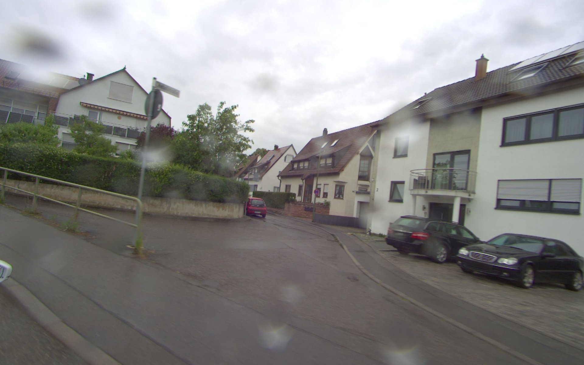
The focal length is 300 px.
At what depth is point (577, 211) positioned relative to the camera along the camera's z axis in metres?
11.0

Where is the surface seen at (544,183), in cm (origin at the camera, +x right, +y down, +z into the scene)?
(1002, -28, 1198)

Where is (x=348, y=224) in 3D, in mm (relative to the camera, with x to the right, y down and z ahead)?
(4754, 2748, 25843)

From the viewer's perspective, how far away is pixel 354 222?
26083 mm

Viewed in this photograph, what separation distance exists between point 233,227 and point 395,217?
10037mm

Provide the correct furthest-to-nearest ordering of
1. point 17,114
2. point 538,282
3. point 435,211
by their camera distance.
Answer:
1. point 17,114
2. point 435,211
3. point 538,282

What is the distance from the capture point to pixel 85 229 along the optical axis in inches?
281

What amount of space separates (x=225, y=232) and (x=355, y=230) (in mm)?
13270

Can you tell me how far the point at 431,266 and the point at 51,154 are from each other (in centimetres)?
1436

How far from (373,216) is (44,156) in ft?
57.8

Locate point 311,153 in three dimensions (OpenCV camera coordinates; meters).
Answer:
(2.37, -4.60, 38.59)

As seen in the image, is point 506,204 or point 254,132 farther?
point 254,132

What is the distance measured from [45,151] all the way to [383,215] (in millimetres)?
17608

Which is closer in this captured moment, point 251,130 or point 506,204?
point 506,204

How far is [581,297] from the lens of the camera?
792 centimetres

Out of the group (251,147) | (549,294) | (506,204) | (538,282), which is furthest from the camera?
(251,147)

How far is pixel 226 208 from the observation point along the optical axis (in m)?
17.0

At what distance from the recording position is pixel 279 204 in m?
30.9

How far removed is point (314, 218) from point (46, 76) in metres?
30.7

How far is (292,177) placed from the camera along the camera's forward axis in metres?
38.2

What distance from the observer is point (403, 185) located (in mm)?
18844

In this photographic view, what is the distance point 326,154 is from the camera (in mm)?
31231

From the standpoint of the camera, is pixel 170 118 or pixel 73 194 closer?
pixel 73 194
